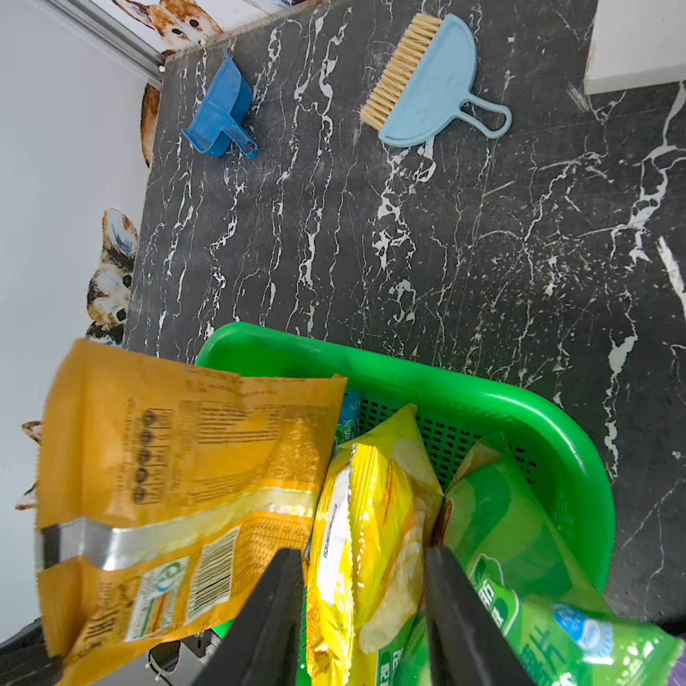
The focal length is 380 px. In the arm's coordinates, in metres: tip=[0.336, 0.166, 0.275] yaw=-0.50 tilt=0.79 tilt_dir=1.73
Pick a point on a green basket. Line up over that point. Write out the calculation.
Green basket: pixel (553, 449)
Spot straight below the gripper: (533, 454)
Gap right in the picture: about 0.025 m
Gap up in the picture: about 0.013 m
Picture right, in the arm's axes = (cos(yaw), sin(yaw)) = (cos(-0.50), sin(-0.50)) = (0.878, -0.479)
Picture up, in the arm's axes = (-sin(yaw), cos(yaw)) = (0.479, 0.878)
Move = gap right * picture right + gap up * picture up = 0.025 * (0.878, -0.479) + 0.013 * (0.479, 0.878) = (0.028, -0.001) m
Goal = tip + move = (0.336, 0.166) + (0.028, -0.001) = (0.364, 0.165) m
Length of the move = sqrt(0.028^2 + (-0.001)^2) = 0.028 m
Lined up already (within 0.02 m)? 0.028 >= 0.02, so no
